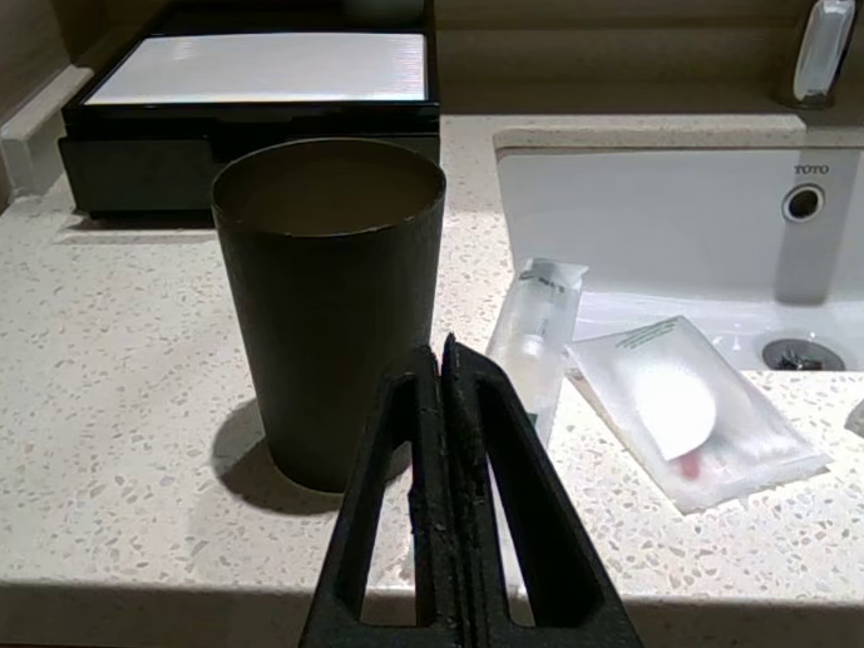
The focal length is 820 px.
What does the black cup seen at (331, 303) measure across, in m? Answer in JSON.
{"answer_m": 0.07}
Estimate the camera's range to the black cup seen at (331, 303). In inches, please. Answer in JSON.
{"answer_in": 10}
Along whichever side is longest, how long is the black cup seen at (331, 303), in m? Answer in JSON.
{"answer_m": 0.13}
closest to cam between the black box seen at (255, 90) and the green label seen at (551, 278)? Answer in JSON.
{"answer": "green label"}
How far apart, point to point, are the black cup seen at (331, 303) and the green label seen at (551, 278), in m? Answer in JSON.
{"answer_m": 0.20}
